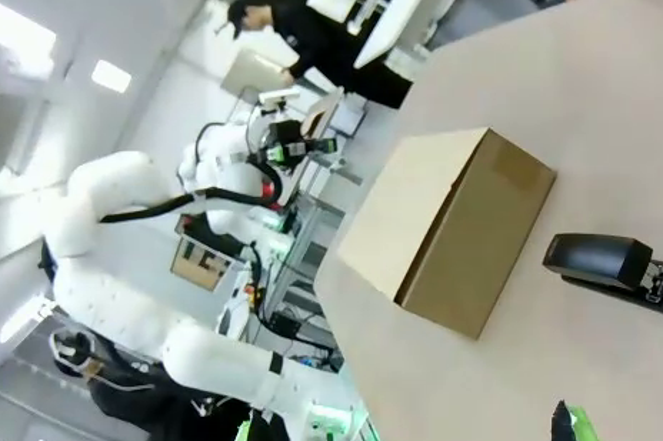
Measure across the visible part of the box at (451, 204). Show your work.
True size: about 17.7 cm
Endpoints: (401, 305), (489, 130)
Size in the image = sqrt((489 - 401)^2 + (305 - 130)^2) = 196 px
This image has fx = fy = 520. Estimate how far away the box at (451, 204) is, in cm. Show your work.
Distance = focal length * true size / size in the image = 520 * 17.7 / 196 = 47.0 cm
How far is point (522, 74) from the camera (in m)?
0.650
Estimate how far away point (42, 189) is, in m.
3.437
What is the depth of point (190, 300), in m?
5.507
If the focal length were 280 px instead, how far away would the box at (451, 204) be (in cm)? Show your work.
Distance = focal length * true size / size in the image = 280 * 17.7 / 196 = 25.3 cm
